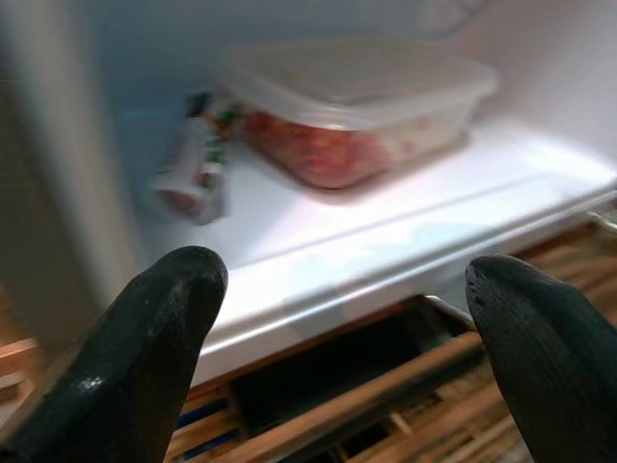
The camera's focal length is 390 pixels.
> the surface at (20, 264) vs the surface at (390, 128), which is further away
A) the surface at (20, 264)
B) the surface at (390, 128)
B)
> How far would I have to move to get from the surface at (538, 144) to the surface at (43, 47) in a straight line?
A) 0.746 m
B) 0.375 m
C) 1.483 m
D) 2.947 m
B)
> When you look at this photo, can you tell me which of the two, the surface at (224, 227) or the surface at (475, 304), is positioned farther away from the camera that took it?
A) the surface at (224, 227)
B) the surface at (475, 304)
A)
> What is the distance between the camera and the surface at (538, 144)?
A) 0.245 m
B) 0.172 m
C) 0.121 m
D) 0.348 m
D)
